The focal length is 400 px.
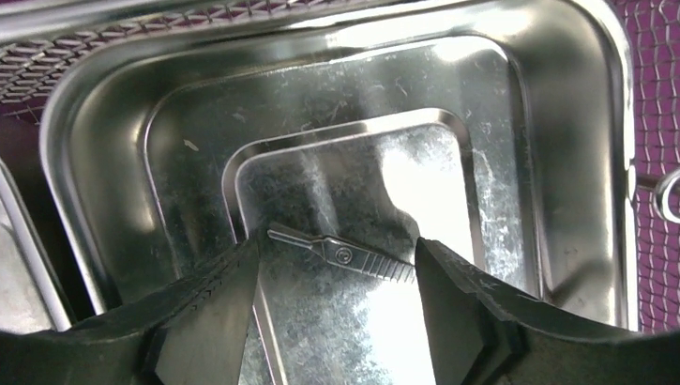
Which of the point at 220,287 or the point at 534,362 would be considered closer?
the point at 534,362

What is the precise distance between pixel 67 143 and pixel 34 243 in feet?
0.090

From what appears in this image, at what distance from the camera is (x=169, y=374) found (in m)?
0.068

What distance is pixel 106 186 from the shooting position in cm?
11.9

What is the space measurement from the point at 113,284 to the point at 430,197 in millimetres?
114

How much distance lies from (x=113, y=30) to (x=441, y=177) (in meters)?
0.117

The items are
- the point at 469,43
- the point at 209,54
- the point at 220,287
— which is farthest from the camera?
the point at 469,43

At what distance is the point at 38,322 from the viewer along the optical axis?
0.486ft

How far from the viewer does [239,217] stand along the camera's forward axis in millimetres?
152

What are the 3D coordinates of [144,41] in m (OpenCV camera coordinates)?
(-0.046, -0.036, 0.096)

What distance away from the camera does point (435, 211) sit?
160 millimetres

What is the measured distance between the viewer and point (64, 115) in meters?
0.099

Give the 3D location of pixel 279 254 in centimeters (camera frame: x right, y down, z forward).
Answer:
(-2.3, 2.4, 15.6)

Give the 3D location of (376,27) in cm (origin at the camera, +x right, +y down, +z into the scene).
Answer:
(1.1, -5.0, 12.3)

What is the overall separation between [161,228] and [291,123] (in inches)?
2.38

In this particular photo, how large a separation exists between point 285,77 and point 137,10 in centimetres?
6.8

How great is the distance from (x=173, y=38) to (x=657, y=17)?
0.132 metres

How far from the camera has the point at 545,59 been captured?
0.132 m

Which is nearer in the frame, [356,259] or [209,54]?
[209,54]

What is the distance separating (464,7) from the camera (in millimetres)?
114

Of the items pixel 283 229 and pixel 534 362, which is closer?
pixel 534 362

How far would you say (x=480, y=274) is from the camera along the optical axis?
0.103m

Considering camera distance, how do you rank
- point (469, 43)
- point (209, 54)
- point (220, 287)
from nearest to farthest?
point (220, 287)
point (209, 54)
point (469, 43)
